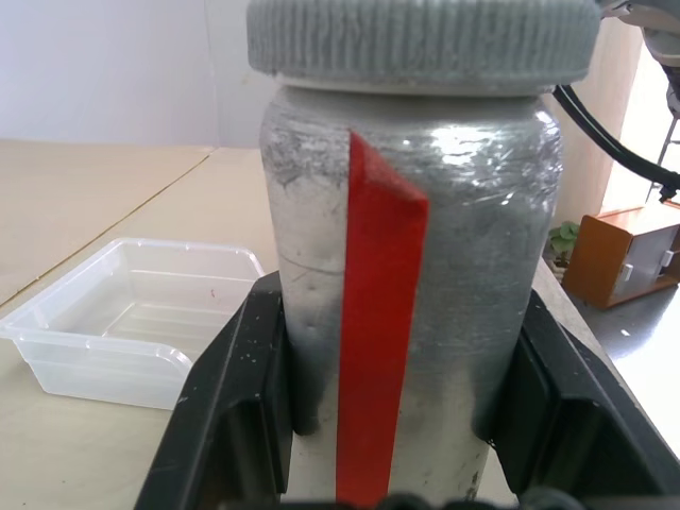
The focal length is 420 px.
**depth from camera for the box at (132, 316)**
0.274 m

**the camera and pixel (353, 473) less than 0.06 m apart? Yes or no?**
no

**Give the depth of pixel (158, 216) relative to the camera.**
0.425 m

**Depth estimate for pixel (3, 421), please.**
0.196 m

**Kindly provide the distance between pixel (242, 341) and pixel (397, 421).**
0.028 m

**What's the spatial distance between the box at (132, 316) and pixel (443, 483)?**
0.251 m

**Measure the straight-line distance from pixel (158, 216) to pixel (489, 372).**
0.418 m

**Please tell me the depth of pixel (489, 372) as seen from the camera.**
0.066 m

